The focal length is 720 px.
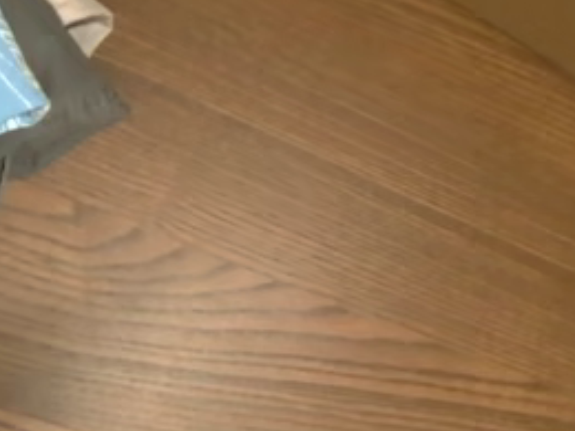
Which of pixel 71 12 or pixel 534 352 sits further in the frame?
pixel 534 352

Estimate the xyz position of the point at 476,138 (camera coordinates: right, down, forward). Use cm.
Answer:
(14.6, -5.9, 54.9)

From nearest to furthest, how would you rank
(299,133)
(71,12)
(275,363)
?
(71,12), (275,363), (299,133)

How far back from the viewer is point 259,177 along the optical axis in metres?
0.473

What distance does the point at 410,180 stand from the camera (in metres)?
0.519

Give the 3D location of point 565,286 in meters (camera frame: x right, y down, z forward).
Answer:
(0.223, 0.057, 0.560)

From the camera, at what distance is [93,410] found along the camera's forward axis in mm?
409

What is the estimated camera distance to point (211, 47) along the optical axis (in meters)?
0.475

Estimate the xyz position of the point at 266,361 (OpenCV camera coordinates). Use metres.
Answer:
(-0.013, 0.093, 0.453)

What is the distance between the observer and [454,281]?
519 millimetres

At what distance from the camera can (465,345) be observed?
0.515 m

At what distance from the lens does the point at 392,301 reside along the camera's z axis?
49.6cm

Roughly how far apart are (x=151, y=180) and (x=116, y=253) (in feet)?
0.163

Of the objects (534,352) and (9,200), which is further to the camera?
(534,352)

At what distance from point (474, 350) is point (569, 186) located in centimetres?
16.6

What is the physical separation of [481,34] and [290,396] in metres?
0.318

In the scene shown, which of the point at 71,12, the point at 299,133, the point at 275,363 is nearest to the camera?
the point at 71,12

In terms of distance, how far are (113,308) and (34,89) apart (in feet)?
0.468

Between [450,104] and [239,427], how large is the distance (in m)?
0.283

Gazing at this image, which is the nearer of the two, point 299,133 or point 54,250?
point 54,250

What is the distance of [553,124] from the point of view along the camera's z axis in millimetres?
582

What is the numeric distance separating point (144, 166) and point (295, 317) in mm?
133

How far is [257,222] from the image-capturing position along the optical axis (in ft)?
1.535
